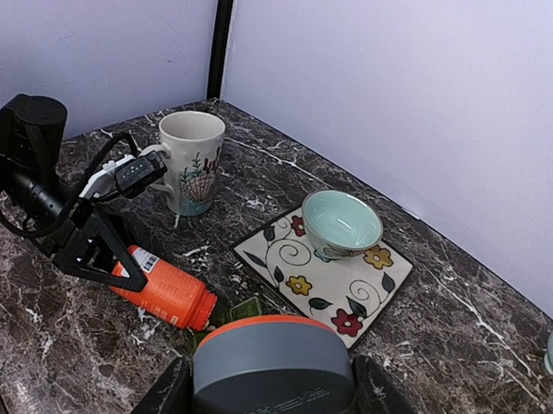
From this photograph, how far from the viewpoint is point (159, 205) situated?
0.479 meters

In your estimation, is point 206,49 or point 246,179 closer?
point 246,179

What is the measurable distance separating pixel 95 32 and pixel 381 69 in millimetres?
604

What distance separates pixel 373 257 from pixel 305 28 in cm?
51.3

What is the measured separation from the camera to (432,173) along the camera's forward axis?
0.572 m

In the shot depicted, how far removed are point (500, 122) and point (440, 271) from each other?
0.286 meters

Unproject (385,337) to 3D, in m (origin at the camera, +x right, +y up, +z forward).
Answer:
(0.143, -0.171, 0.373)

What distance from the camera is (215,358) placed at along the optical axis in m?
0.076

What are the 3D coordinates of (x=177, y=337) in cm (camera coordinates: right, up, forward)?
(-11.1, -14.7, 32.2)

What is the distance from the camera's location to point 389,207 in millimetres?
606

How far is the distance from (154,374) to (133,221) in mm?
237

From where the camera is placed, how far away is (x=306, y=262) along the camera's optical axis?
439mm

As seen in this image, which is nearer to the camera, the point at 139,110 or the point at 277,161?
the point at 277,161

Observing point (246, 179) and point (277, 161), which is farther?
point (277, 161)

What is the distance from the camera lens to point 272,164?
0.634 metres

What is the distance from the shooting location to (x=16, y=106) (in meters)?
0.214

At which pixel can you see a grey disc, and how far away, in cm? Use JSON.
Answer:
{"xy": [272, 364], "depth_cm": 7.0}

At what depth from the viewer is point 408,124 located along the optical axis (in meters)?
0.569
